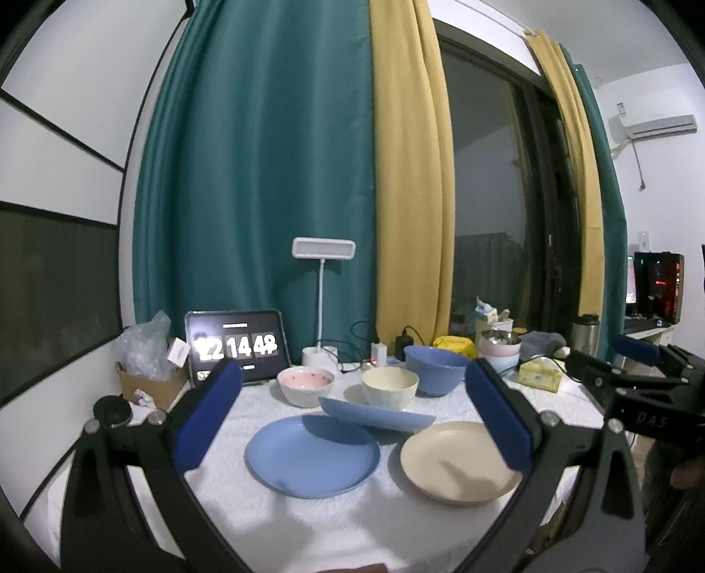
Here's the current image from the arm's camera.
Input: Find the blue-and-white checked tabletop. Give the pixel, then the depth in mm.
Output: No blue-and-white checked tabletop in view, so I can't say.
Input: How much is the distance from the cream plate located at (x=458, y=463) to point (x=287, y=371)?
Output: Roughly 398 millimetres in a straight line.
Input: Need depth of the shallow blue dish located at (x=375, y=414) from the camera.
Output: Maybe 336 millimetres.
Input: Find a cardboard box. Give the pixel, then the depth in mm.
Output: (x=150, y=386), 385 millimetres
